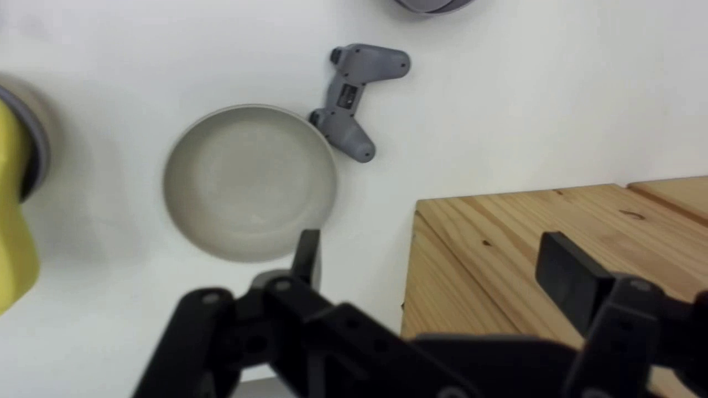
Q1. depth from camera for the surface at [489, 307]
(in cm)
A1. 44.6 cm.

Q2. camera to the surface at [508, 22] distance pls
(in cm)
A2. 55.5 cm.

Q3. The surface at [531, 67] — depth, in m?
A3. 0.593 m.

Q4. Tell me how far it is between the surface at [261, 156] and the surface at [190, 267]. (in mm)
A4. 205 mm.

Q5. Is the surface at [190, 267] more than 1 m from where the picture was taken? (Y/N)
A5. N.

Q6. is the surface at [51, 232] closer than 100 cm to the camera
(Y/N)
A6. Y.

